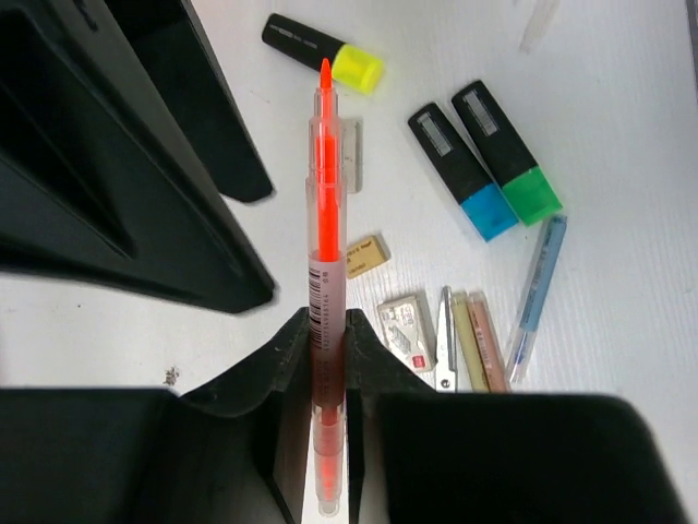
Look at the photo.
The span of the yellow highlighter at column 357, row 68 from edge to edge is 2.6 centimetres.
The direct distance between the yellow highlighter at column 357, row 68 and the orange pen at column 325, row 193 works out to 25.1 centimetres.
